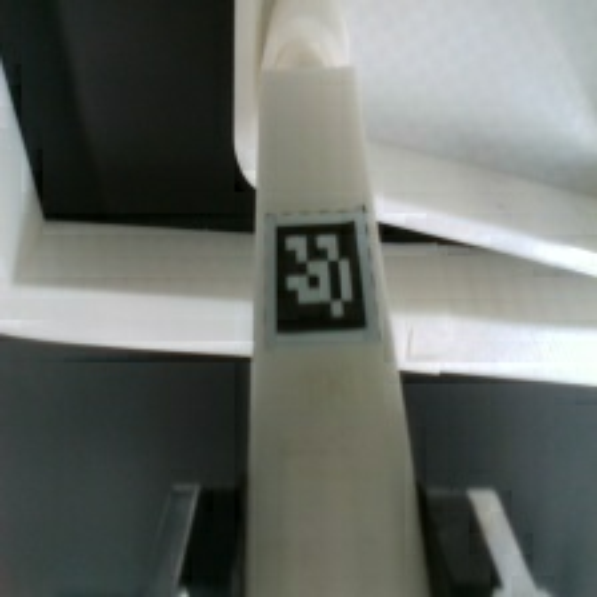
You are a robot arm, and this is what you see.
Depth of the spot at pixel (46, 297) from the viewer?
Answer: 20.5 cm
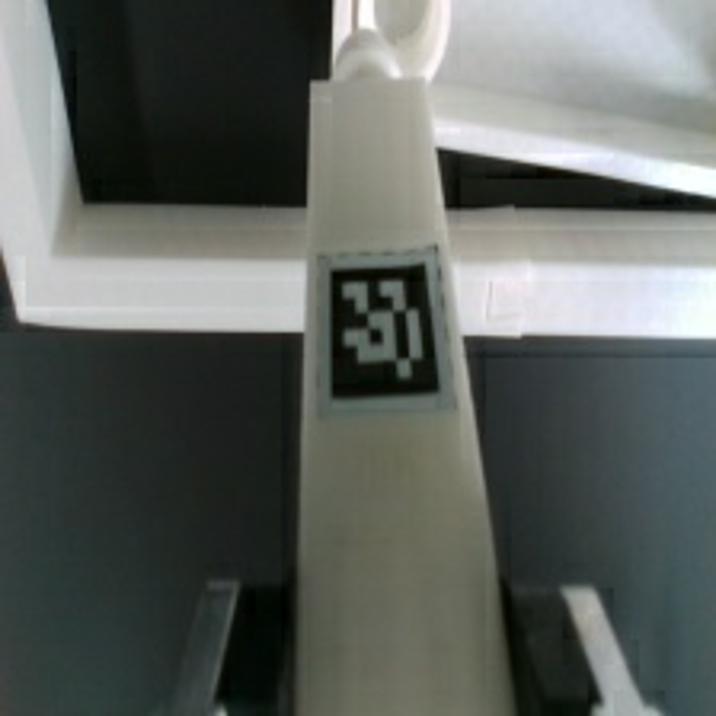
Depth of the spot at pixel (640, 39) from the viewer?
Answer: 21.2 cm
